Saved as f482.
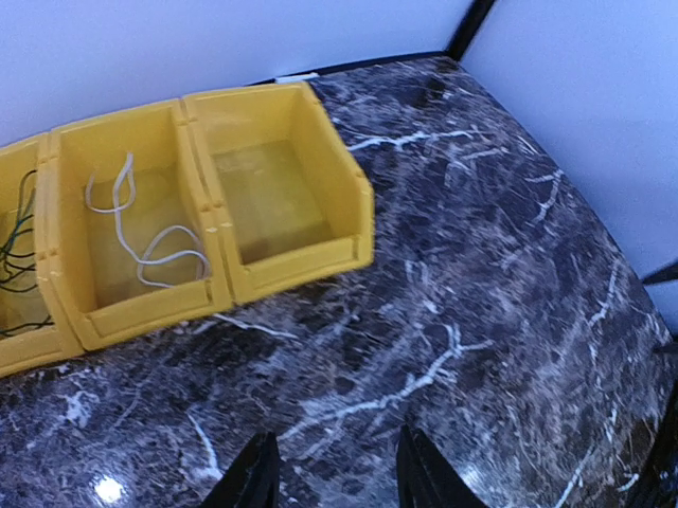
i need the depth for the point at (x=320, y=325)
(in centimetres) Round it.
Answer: Roughly 30 cm.
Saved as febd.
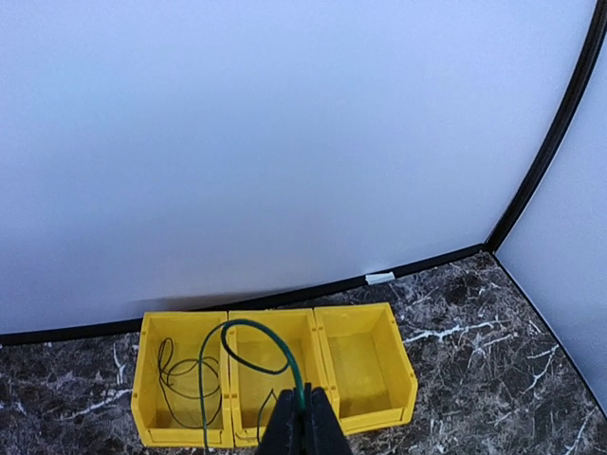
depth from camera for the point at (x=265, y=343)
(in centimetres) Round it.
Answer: Roughly 48 cm.
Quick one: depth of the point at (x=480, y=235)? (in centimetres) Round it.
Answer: Roughly 73 cm.
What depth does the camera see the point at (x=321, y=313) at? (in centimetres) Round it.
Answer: Roughly 45 cm.
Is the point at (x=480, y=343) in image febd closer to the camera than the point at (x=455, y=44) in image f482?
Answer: Yes.
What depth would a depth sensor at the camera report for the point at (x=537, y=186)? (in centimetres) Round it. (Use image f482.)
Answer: Roughly 47 cm.
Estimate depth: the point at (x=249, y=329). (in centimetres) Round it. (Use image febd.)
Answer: Roughly 46 cm.
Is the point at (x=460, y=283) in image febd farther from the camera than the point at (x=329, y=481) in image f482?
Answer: Yes.
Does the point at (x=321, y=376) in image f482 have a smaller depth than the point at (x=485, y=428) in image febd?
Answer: Yes.
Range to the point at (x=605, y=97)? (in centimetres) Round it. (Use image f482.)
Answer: Roughly 44 cm.
